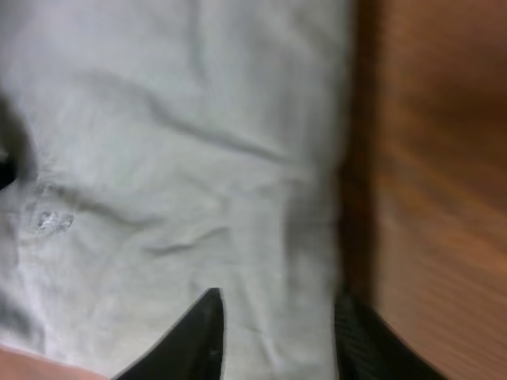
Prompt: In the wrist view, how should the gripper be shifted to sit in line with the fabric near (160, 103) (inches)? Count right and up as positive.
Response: -2.6, 1.3

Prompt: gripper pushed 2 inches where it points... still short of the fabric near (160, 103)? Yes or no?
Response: yes

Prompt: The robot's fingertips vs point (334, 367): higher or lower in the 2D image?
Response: higher

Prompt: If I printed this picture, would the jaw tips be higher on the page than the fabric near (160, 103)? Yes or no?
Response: no

